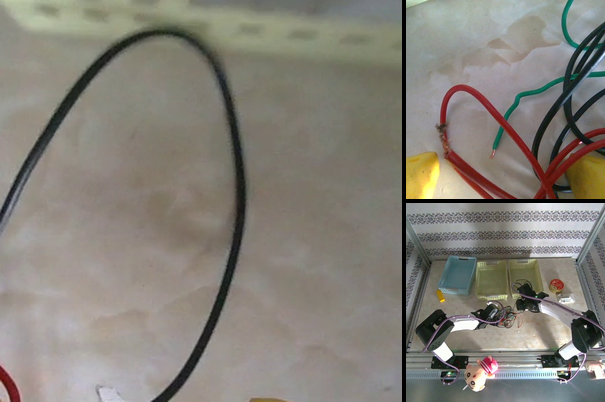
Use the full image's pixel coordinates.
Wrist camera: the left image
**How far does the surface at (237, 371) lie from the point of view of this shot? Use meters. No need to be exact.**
about 0.17 m

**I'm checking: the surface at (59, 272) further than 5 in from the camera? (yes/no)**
yes

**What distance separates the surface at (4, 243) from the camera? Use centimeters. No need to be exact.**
about 17 cm

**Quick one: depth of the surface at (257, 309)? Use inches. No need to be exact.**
about 7 in

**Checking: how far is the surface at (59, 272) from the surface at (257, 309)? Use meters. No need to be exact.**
about 0.07 m

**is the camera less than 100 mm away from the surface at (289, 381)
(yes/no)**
no

